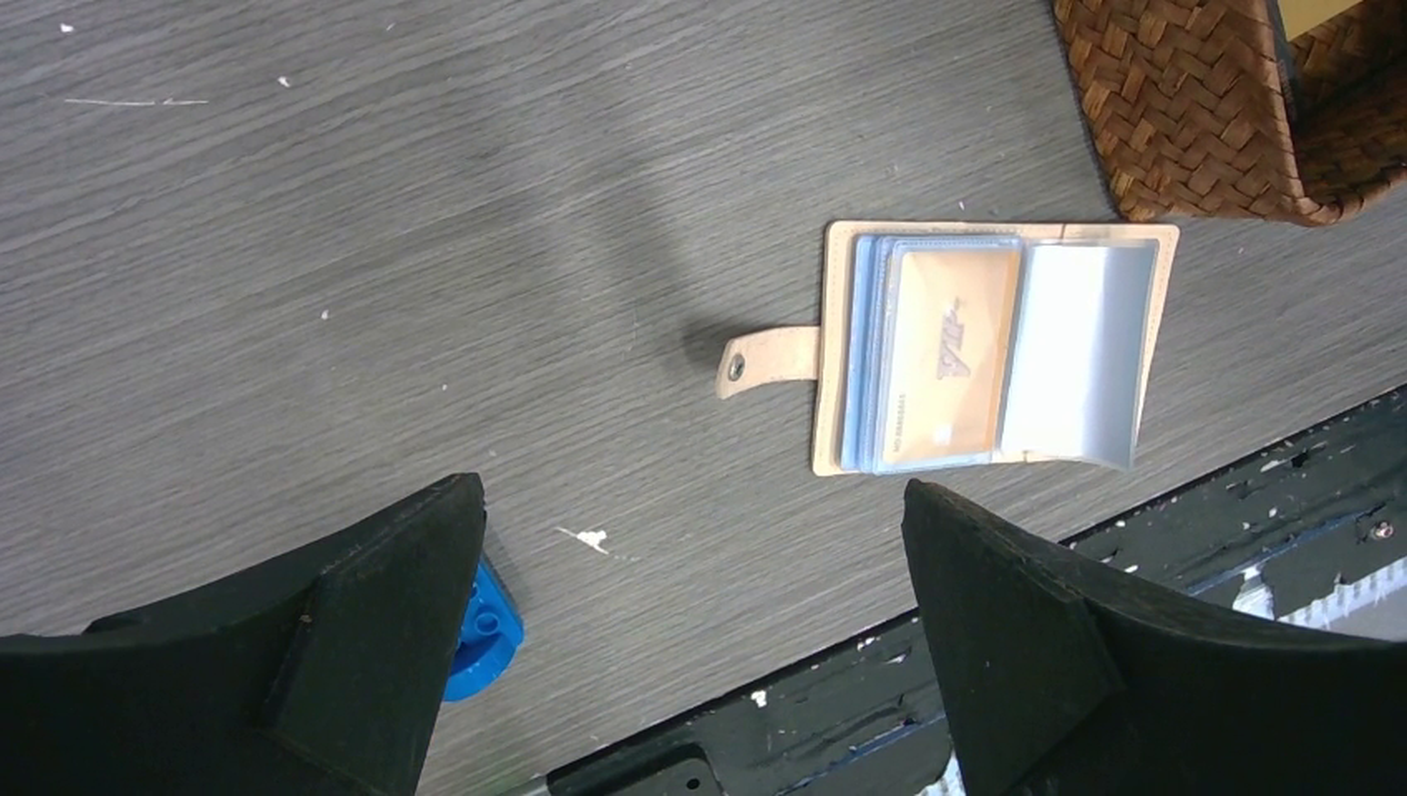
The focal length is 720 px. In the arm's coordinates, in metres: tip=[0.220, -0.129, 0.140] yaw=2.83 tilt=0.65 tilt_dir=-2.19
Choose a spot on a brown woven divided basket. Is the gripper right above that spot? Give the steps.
Brown woven divided basket: at (1198, 141)
Spot straight below the gripper: (616, 362)
Error right in the image ≈ 0.195 m
Error up in the image ≈ 0.079 m
Image right, in the arm's axes = (cos(yaw), sin(yaw)) = (cos(2.83), sin(2.83)) = (-0.952, 0.307)
Image up, in the arm's axes = (-sin(yaw), cos(yaw)) = (-0.307, -0.952)
Move = error right × image right + error up × image up = 0.195 × (-0.952, 0.307) + 0.079 × (-0.307, -0.952) = (-0.210, -0.015) m
Goal = tip + move = (0.220, -0.129) + (-0.210, -0.015) = (0.010, -0.144) m
Distance to move = √((-0.210)² + (-0.015)²) = 0.211 m
Lined up (within 0.02 m)? 0.211 ≥ 0.02, so no
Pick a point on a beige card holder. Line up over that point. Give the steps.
Beige card holder: at (793, 352)
Spot straight below the gripper: (616, 362)
Error right in the image ≈ 0.069 m
Error up in the image ≈ 0.001 m
Image right, in the arm's axes = (cos(yaw), sin(yaw)) = (cos(2.83), sin(2.83)) = (-0.952, 0.307)
Image up, in the arm's axes = (-sin(yaw), cos(yaw)) = (-0.307, -0.952)
Move = error right × image right + error up × image up = 0.069 × (-0.952, 0.307) + 0.001 × (-0.307, -0.952) = (-0.066, 0.020) m
Goal = tip + move = (0.220, -0.129) + (-0.066, 0.020) = (0.154, -0.109) m
Distance to move = √((-0.066)² + 0.020²) = 0.069 m
Lined up before moving (within 0.02 m)? 0.069 ≥ 0.02, so no
